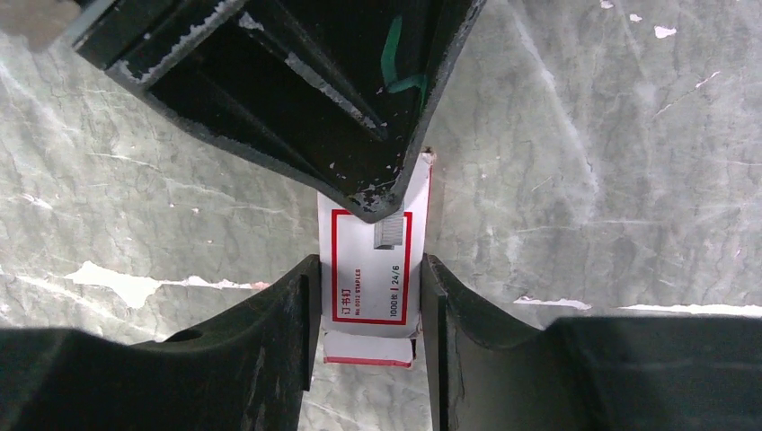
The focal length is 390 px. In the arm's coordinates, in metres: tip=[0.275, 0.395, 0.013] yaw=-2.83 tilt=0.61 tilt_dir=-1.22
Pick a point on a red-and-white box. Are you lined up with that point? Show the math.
Red-and-white box: pixel (371, 253)
Where the gripper would land if it went straight down: (373, 262)
Gap right in the picture ≈ 0.001 m
Gap up in the picture ≈ 0.008 m
Picture right, in the arm's axes = (cos(yaw), sin(yaw)) = (cos(-2.83), sin(-2.83)) = (-0.952, -0.307)
Picture up, in the arm's axes = (-sin(yaw), cos(yaw)) = (0.307, -0.952)
Move = gap right × picture right + gap up × picture up = 0.001 × (-0.952, -0.307) + 0.008 × (0.307, -0.952) = (0.002, -0.008) m
New position = tip + move = (0.275, 0.395) + (0.002, -0.008) = (0.277, 0.387) m
Distance to move = √(0.002² + (-0.008)²) = 0.008 m
Lined up (within 0.02 m)? 0.008 < 0.02, so yes
